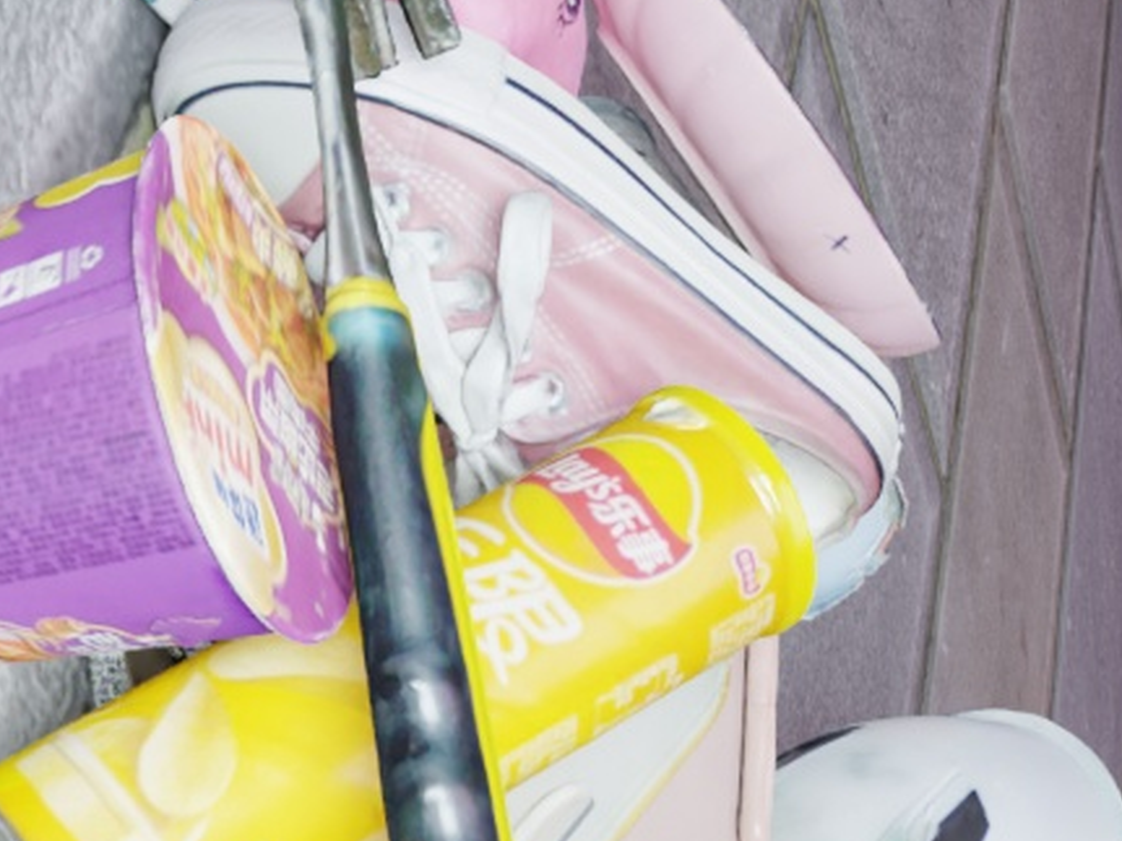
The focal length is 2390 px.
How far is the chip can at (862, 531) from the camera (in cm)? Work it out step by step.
Edge pixels: (598, 93), (823, 615)
Actual size across the view ≈ 19.6 cm
Size in pixels = √((823 - 598)² + (615 - 93)²) = 568 px
Distance from the camera = focal length · actual size / size in pixels = 2390 · 19.6 / 568 = 82.5 cm
